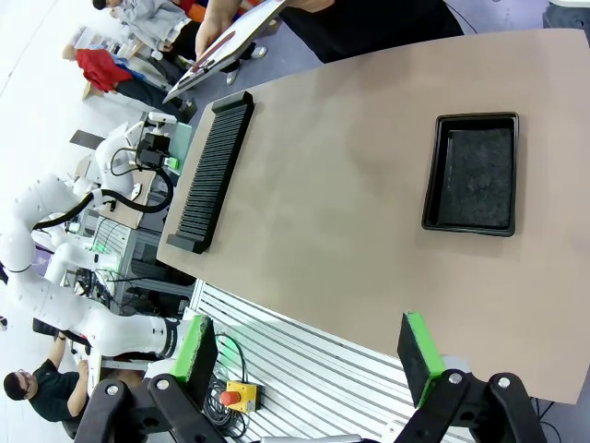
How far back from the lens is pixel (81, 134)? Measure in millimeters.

1834

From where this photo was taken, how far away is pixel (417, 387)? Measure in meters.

0.106

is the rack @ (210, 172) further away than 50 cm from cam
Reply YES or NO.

YES

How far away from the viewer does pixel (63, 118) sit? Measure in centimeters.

372.1

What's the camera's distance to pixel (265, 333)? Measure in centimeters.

85.5

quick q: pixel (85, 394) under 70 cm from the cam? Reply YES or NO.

NO

